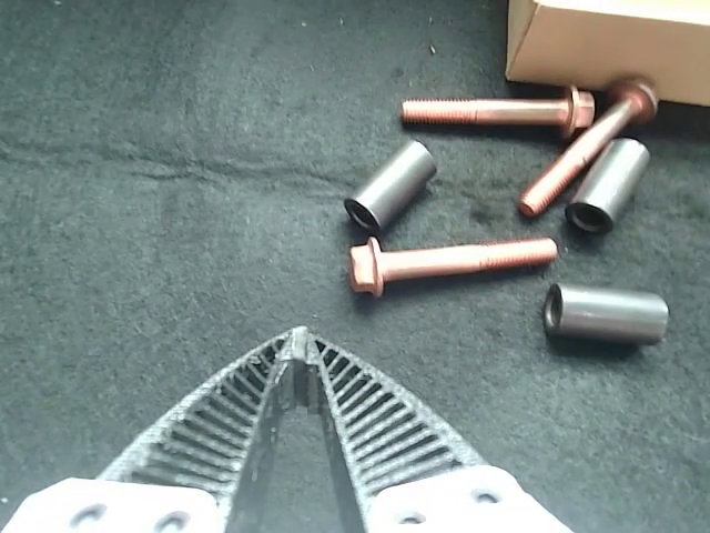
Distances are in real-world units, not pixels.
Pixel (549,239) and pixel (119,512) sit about 15 cm from each other.
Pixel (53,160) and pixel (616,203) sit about 21 cm from each other.
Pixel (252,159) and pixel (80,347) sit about 9 cm from each other.
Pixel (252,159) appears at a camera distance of 20 cm.
